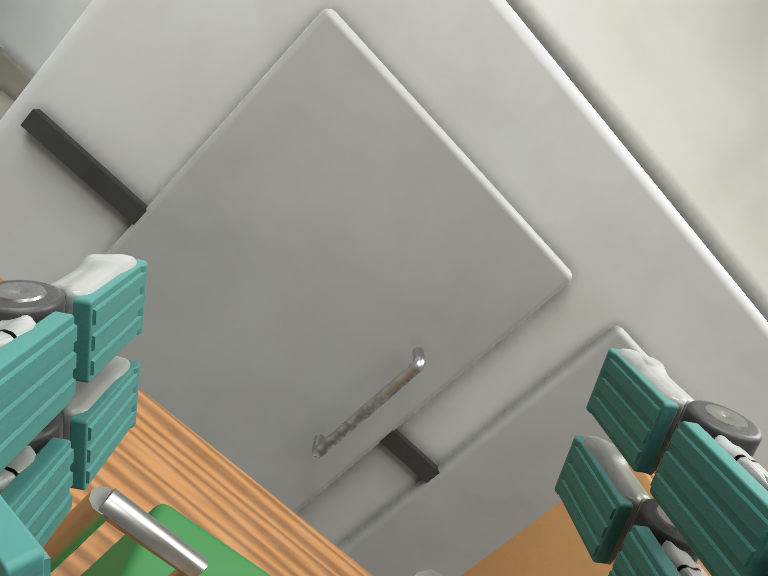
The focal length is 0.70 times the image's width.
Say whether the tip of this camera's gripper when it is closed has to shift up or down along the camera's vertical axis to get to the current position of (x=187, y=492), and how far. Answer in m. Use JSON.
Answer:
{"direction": "down", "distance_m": 0.180}

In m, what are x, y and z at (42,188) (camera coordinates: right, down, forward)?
(-0.650, -0.189, 1.038)

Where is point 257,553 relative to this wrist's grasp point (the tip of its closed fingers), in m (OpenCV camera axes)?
(-0.127, 0.248, 0.416)

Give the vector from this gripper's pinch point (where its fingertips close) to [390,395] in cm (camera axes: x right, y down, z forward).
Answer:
(1.6, 17.7, 88.1)

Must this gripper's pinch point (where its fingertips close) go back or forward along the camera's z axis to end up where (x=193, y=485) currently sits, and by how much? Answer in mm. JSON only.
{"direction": "forward", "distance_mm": 415}

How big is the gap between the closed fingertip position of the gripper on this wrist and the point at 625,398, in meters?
0.065

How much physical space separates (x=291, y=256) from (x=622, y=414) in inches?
37.58

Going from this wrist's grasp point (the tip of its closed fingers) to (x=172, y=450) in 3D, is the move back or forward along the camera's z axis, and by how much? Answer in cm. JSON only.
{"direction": "forward", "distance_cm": 42.7}

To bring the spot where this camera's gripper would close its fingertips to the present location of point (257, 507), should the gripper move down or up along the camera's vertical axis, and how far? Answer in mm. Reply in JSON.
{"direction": "down", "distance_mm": 220}

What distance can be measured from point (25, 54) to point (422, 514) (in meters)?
2.598

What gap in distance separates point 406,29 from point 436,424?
79.4 centimetres

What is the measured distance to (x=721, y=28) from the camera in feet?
3.329

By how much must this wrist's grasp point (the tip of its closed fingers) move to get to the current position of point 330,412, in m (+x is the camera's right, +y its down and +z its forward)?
(-0.110, 0.239, 1.013)

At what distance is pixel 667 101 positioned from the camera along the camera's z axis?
105.5 cm

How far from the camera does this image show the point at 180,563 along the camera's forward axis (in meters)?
0.240

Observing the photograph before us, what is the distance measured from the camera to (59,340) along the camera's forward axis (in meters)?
0.096

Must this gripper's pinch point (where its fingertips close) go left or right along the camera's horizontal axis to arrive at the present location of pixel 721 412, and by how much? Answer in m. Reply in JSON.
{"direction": "right", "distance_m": 0.077}

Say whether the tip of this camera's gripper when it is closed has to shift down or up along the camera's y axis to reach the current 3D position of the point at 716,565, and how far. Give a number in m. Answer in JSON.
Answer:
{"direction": "down", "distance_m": 0.024}

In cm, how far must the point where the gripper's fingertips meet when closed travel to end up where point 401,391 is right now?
101.6

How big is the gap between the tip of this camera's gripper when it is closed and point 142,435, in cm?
49.3
